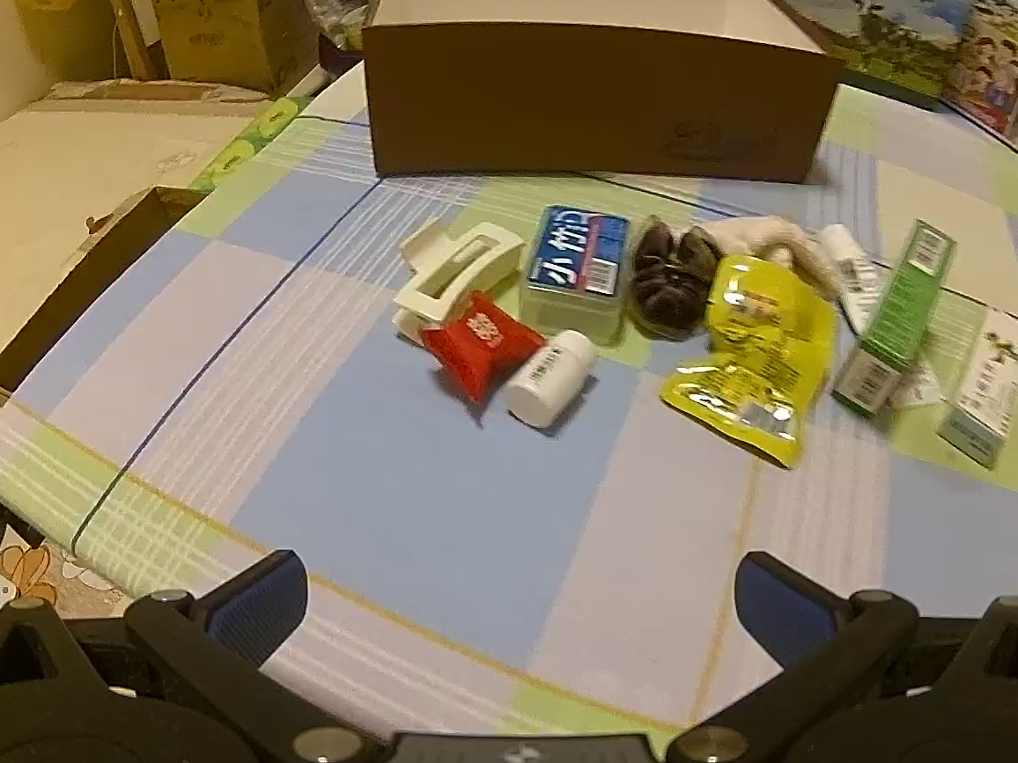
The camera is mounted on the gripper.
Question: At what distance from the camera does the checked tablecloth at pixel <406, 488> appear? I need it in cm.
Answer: ~29.4 cm.

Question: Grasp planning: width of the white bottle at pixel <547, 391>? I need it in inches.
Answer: ~1.1 in.

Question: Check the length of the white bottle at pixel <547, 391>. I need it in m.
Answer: ~0.053 m.

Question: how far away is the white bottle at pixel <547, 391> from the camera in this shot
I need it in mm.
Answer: ~303 mm.

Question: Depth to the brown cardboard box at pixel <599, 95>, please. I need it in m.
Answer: ~0.413 m.

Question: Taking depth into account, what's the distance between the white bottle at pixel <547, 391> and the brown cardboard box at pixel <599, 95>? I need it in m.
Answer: ~0.234 m.

